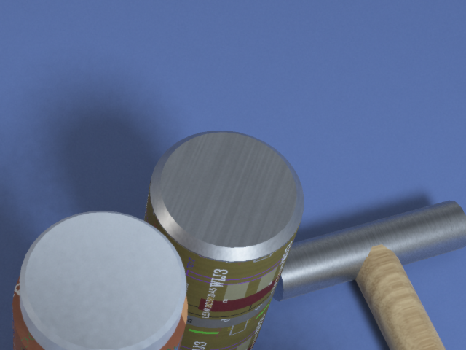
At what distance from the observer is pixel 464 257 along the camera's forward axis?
2.056ft

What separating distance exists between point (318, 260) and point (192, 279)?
4.55 inches

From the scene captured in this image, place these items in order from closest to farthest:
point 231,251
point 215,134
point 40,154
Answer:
point 231,251
point 215,134
point 40,154

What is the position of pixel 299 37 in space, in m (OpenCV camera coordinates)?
(0.041, -0.084, 0.699)

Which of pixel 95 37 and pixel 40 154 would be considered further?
pixel 95 37

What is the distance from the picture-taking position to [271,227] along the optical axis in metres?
0.473

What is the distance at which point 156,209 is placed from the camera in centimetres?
47.3

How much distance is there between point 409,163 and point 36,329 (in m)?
0.312

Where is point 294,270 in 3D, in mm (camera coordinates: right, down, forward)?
(31, 48, 576)

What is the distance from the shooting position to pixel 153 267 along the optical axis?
419 mm

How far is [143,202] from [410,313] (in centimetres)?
15.4

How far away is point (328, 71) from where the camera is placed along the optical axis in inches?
27.06

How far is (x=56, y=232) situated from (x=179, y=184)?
2.90 inches

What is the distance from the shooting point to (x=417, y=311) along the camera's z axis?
57.4 centimetres

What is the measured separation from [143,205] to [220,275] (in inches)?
5.81

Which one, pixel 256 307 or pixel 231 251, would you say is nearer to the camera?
pixel 231 251

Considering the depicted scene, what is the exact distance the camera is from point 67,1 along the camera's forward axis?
687 millimetres

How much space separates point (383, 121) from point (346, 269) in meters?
0.121

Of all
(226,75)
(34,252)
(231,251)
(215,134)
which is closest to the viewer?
(34,252)

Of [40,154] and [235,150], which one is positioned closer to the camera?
[235,150]

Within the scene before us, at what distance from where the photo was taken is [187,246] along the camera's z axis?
1.528 ft

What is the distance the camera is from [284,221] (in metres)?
0.475

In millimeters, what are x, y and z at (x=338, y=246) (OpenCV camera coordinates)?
(54, 37, 586)
